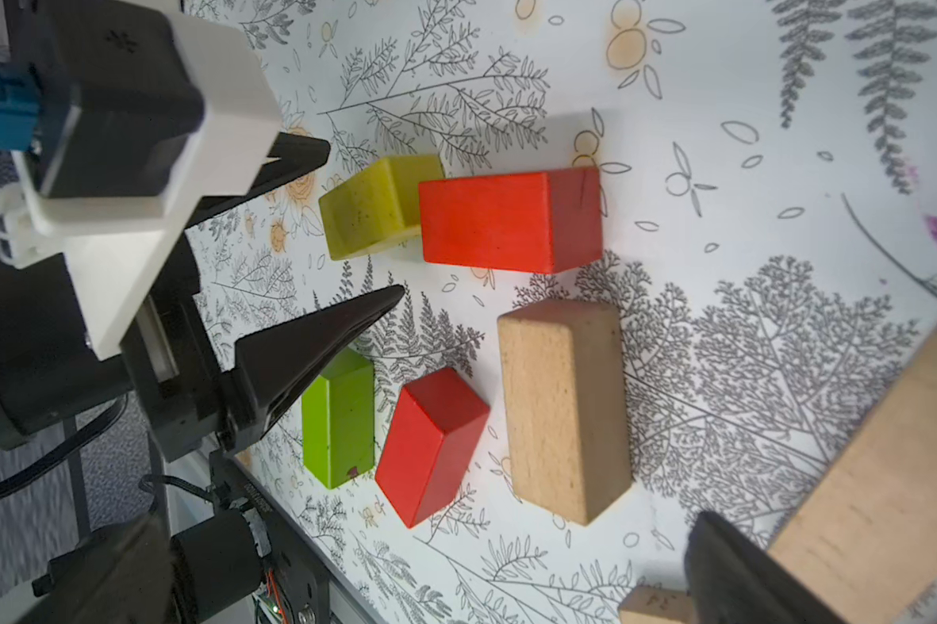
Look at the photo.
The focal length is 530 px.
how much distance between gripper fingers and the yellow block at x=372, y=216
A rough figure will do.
0.14 m

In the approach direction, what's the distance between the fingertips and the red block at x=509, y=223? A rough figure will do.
0.09 m

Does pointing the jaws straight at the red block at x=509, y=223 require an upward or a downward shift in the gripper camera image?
Up

